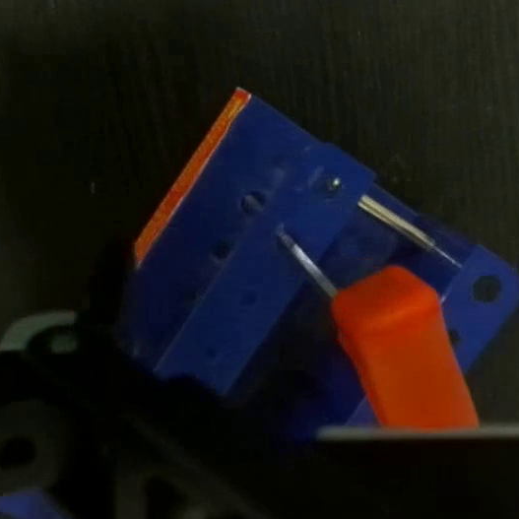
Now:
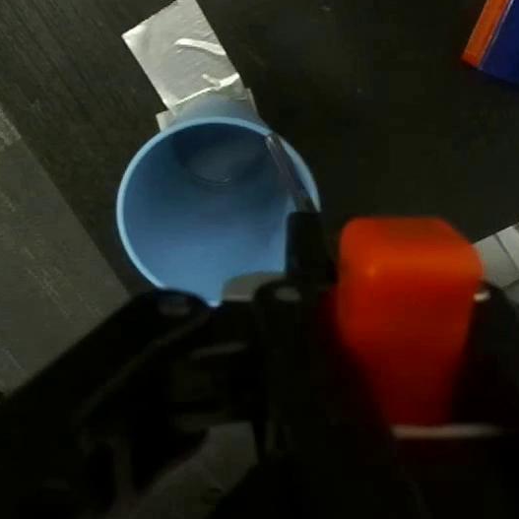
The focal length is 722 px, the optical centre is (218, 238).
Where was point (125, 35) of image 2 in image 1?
out of view
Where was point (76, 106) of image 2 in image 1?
out of view
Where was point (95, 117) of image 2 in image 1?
out of view
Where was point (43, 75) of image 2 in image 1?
out of view
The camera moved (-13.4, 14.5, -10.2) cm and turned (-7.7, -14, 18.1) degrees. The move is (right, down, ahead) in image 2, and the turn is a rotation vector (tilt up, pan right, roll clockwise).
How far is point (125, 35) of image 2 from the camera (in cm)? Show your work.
In image 1: out of view, so can't triangulate
Depth by eye ≈ 40.2 cm
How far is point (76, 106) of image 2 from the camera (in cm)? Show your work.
In image 1: out of view, so can't triangulate
Depth by eye ≈ 41.8 cm
